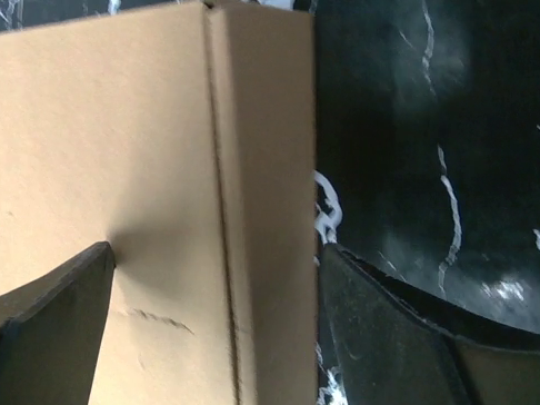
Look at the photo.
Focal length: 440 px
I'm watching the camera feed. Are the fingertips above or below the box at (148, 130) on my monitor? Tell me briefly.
In the camera image, the fingertips are below the box at (148, 130).
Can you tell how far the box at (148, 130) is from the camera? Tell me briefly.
Depth: 124 millimeters.
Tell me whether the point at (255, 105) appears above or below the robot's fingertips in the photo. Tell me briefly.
The point at (255, 105) appears above the robot's fingertips in the photo.
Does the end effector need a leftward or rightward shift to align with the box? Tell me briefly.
Looks like left.
